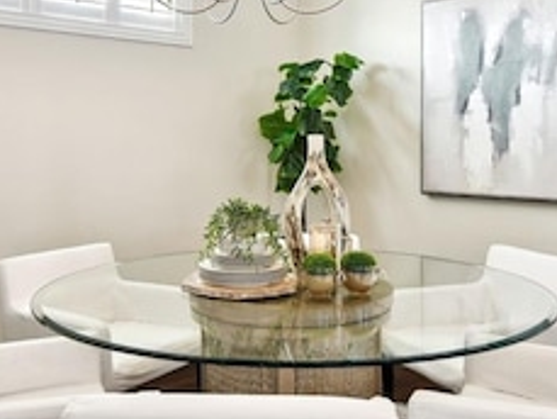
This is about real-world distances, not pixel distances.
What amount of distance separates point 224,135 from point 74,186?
100 centimetres

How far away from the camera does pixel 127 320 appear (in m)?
2.02

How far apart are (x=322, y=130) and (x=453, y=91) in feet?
2.69

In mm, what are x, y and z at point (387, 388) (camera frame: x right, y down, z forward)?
(345, 555, 2359)

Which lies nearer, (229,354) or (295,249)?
(229,354)

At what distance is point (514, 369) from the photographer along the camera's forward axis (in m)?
2.18

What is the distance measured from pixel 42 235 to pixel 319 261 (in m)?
1.87

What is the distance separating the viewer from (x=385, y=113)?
4.21m

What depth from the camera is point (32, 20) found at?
11.2 ft

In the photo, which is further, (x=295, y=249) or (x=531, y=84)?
(x=531, y=84)

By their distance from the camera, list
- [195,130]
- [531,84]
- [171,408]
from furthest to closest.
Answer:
[195,130], [531,84], [171,408]

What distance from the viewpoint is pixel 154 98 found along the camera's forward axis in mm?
3932

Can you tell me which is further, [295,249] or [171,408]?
[295,249]

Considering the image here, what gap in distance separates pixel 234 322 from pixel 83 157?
2.02m

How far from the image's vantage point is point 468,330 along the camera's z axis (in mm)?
1900

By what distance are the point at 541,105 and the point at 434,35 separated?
76 centimetres

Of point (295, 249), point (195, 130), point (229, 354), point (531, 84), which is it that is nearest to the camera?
point (229, 354)

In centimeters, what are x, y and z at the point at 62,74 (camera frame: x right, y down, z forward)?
(-109, -69, 356)

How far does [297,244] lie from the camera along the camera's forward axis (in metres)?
2.41

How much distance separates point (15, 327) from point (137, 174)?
137 centimetres

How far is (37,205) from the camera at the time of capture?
139 inches

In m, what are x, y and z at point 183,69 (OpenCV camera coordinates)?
(-0.54, -0.81, 4.04)

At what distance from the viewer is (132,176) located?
3.88m
